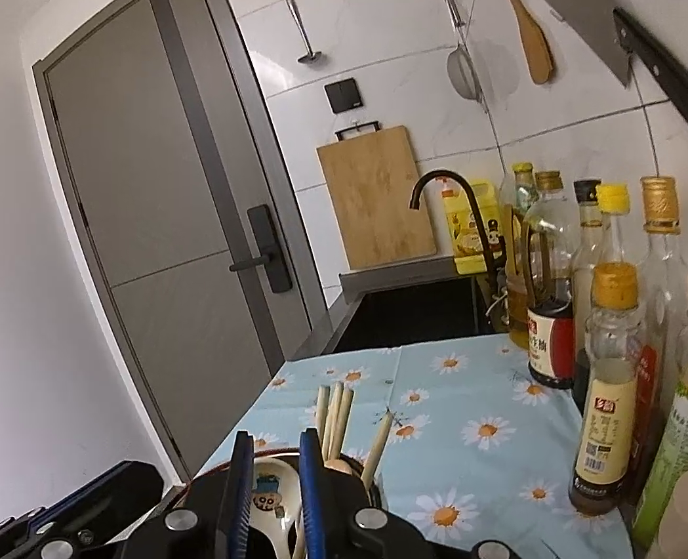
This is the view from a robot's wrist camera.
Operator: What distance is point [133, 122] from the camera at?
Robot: 121.6 centimetres.
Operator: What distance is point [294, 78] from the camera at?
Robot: 106.5 centimetres.
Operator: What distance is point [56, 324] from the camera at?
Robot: 123.8 centimetres.
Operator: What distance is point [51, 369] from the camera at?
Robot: 117.1 centimetres.
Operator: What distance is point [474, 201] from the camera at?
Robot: 91.0 centimetres.
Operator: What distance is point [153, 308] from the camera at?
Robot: 140.9 centimetres.
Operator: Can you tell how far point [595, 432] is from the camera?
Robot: 24.5 centimetres.
